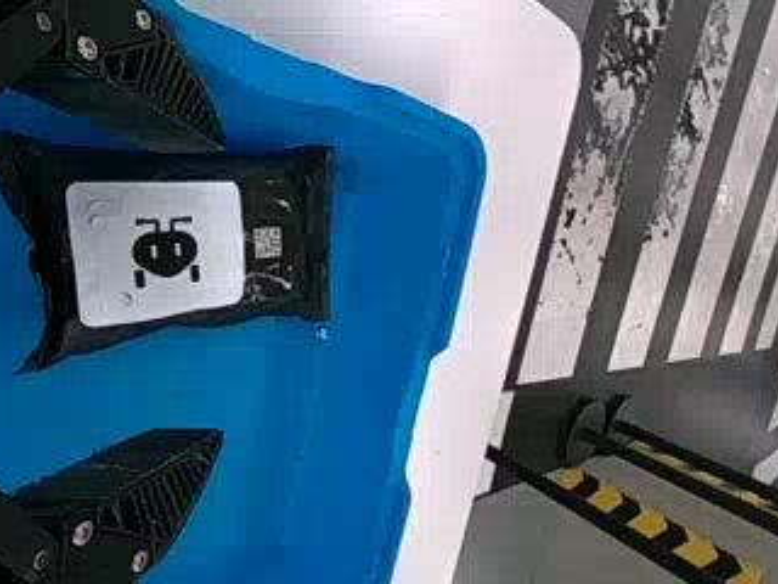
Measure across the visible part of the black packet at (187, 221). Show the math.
Physical size ≈ 12.4 cm
Edge pixels: (30, 249), (329, 196)
Apparent size = √((329 - 30)² + (249 - 196)²) = 304 px
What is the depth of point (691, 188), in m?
2.540
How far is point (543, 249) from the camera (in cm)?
183.0
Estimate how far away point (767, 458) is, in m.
5.906
